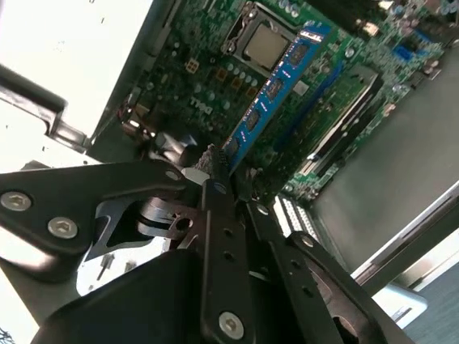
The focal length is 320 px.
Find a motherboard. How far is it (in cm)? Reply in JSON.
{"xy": [348, 58], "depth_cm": 32.0}
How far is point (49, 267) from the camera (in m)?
0.071
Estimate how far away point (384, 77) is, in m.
0.327
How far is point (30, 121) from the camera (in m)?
0.200
